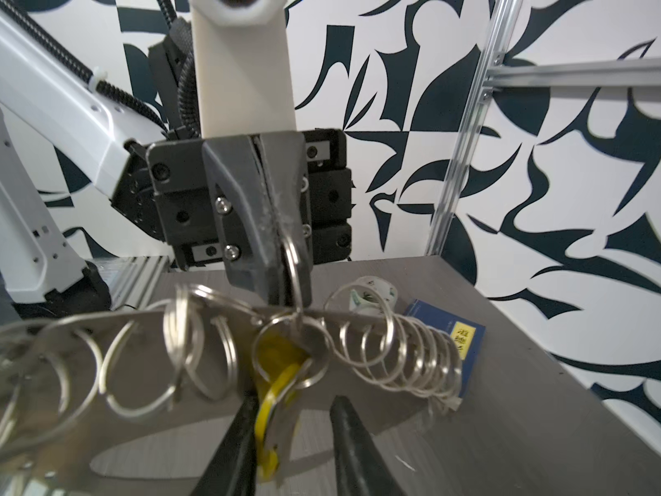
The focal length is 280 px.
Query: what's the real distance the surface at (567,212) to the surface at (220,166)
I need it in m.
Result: 0.626 meters
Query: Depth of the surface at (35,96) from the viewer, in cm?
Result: 19.9 centimeters
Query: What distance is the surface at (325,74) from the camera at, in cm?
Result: 58.0 centimeters
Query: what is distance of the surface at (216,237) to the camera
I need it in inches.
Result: 5.5 inches
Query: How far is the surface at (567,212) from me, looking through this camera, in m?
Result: 0.537 meters
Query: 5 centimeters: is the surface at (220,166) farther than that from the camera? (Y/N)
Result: Y
